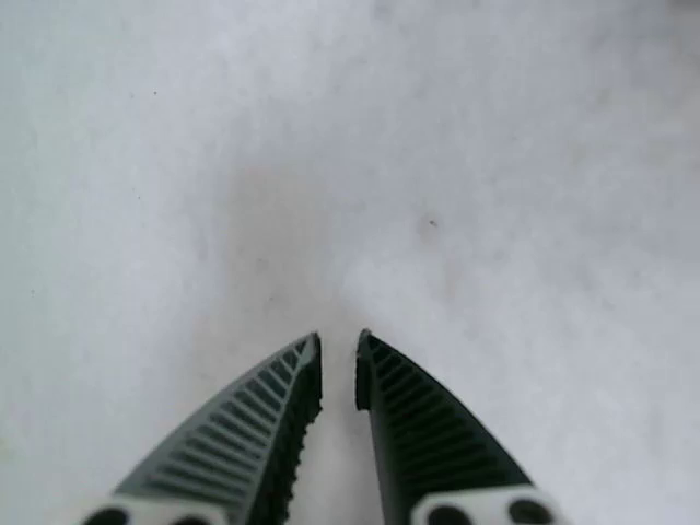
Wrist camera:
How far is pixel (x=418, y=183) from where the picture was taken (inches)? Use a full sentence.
The distance between the lens and pixel (x=418, y=183) is 5.4 inches.
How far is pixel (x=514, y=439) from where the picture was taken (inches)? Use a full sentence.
The distance between the lens and pixel (x=514, y=439) is 4.8 inches.
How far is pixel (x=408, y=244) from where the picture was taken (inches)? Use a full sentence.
The distance between the lens and pixel (x=408, y=244) is 5.4 inches.
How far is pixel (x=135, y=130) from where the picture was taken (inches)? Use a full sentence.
The distance between the lens and pixel (x=135, y=130) is 7.4 inches.
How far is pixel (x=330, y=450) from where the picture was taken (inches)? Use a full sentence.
The distance between the lens and pixel (x=330, y=450) is 5.6 inches.
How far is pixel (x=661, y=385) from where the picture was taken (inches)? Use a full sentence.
The distance between the lens and pixel (x=661, y=385) is 4.3 inches.
